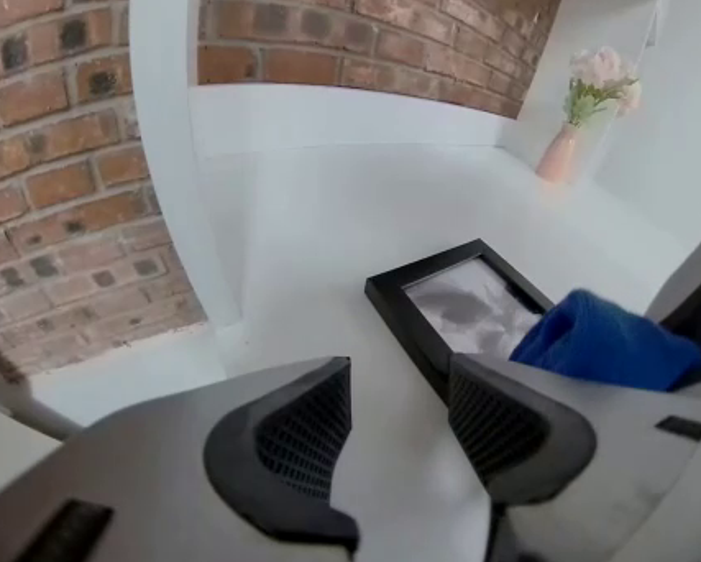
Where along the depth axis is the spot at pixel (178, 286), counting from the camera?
11.0 cm
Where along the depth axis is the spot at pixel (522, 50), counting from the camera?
38.2 cm
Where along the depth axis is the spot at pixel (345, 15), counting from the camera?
23.6 cm
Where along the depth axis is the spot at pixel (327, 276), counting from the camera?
16.2 cm
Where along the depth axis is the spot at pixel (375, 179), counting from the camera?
25.8 cm
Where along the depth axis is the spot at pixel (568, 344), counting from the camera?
5.6 cm
